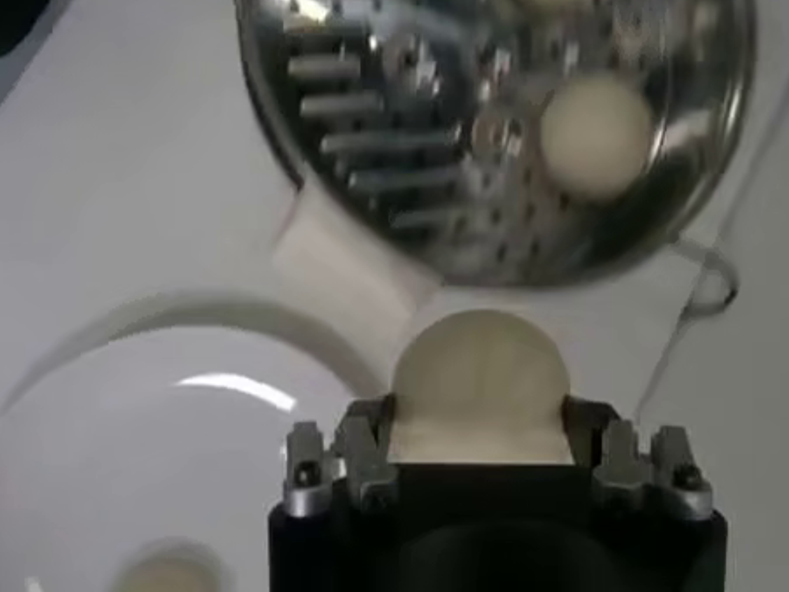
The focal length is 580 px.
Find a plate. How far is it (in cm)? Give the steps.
Position in the image: (126, 472)
Edge pixels: (145, 335), (145, 557)
Size in the image = 557 - 335 = 222 px
Physical size ≈ 17.3 cm
Depth = focal length · physical size / size in the image = 580 · 17.3 / 222 = 45.2 cm
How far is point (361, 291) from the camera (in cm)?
30.1
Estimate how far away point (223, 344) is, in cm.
44.1
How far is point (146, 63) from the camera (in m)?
0.442
